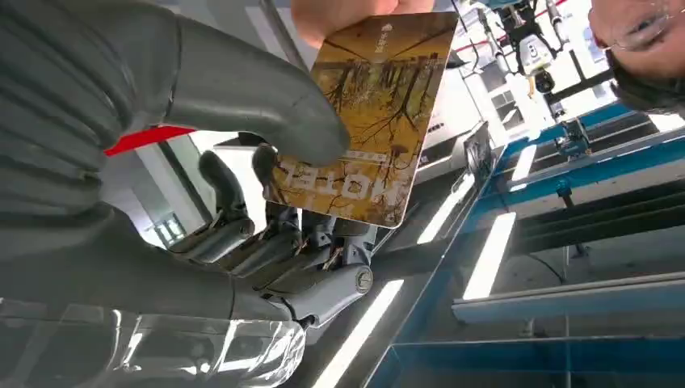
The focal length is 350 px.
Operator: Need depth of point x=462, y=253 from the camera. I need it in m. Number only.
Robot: 3.309
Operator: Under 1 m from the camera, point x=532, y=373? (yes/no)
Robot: no
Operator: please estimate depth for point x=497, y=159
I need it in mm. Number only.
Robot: 5011
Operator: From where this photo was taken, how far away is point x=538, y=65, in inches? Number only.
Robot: 134.6
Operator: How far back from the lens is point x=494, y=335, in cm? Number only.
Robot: 230.5
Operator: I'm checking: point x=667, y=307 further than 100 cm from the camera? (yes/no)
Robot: yes
